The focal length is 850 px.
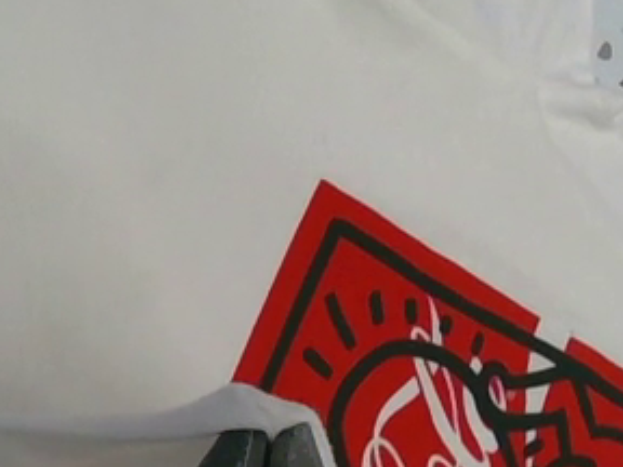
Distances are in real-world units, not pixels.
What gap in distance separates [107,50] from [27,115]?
3.7cm

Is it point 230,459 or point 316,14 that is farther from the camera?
point 316,14

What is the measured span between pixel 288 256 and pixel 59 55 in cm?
11.0

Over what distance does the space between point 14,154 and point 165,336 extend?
0.080m

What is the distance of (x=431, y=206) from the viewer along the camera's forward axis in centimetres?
36.5

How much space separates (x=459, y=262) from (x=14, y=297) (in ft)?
0.620

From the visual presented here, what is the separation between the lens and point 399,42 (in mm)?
360

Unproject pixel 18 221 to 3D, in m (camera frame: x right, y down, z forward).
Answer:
(-0.096, -0.004, 0.277)

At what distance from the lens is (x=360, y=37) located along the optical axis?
13.75 inches

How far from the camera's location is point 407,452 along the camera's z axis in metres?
0.353

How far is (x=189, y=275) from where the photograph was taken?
12.08 inches

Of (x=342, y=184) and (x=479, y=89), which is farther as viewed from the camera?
(x=479, y=89)

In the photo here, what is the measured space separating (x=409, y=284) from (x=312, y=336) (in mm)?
52

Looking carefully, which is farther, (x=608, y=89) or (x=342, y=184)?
(x=608, y=89)

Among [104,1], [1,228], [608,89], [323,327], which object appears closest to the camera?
[1,228]

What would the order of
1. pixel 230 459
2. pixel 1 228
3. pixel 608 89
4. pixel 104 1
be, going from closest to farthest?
pixel 230 459
pixel 1 228
pixel 104 1
pixel 608 89

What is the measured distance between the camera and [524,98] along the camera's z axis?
15.57 inches

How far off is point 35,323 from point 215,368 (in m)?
0.067

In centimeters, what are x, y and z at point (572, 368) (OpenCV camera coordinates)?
(12.7, 6.6, 40.6)

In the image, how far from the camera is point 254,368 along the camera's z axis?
1.044 feet

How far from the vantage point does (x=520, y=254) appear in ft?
1.281

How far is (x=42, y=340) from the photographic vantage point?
0.915 feet

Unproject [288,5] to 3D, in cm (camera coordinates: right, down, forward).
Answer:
(-0.9, -8.8, 33.3)
